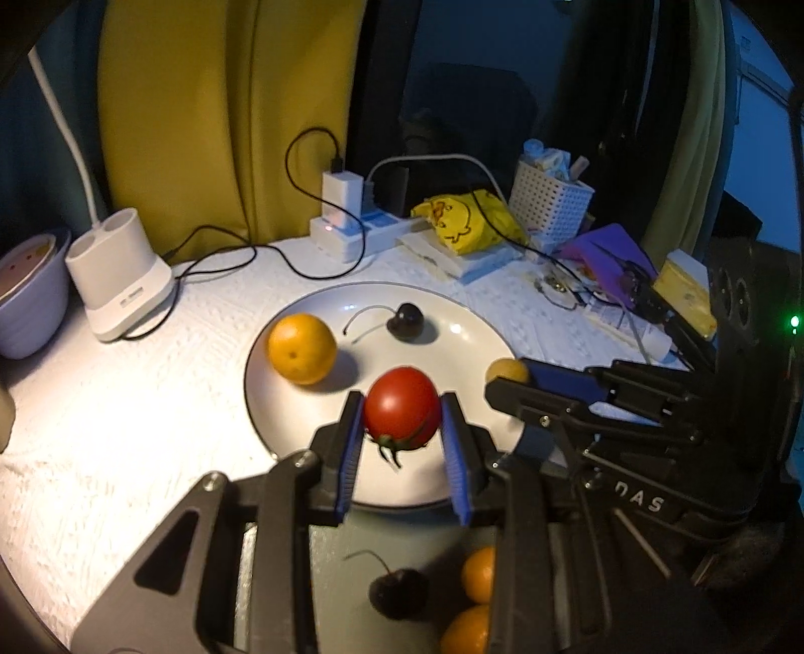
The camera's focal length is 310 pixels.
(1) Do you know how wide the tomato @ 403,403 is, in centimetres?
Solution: About 3.0 cm.
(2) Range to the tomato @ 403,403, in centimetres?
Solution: About 10.5 cm.
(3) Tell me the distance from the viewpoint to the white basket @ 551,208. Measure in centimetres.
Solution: About 37.2 cm.
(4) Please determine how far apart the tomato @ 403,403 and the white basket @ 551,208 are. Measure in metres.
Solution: About 0.391 m.
